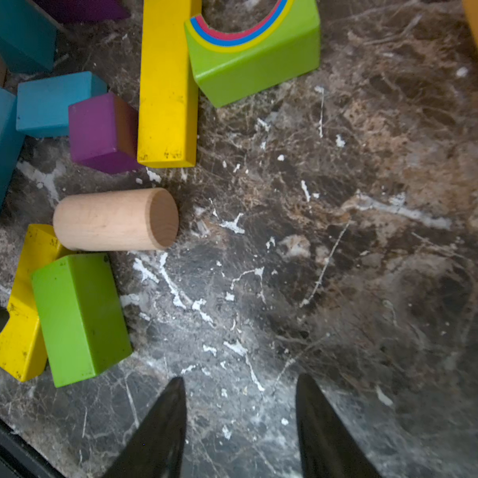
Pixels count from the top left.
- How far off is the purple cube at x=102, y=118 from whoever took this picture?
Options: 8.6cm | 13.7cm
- 13.7cm
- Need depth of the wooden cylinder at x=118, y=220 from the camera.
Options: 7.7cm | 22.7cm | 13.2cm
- 13.2cm
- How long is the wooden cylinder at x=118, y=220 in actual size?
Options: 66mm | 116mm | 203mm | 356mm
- 66mm
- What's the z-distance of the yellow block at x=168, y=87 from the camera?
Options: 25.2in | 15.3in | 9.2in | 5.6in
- 5.6in
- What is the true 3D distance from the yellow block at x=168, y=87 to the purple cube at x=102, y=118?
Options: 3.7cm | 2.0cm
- 3.7cm
